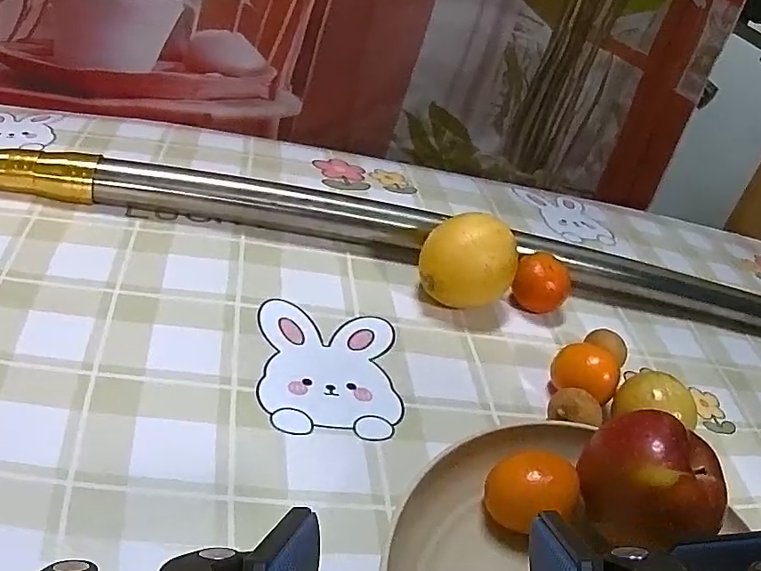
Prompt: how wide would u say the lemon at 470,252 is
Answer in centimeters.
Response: ~5.4 centimeters

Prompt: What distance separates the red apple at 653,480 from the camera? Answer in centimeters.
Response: ~22.4 centimeters

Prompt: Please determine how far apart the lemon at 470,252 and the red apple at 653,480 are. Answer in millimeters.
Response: ~168 millimeters

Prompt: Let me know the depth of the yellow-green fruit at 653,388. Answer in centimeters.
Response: ~31.2 centimeters

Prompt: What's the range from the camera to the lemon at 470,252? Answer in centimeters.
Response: ~34.7 centimeters

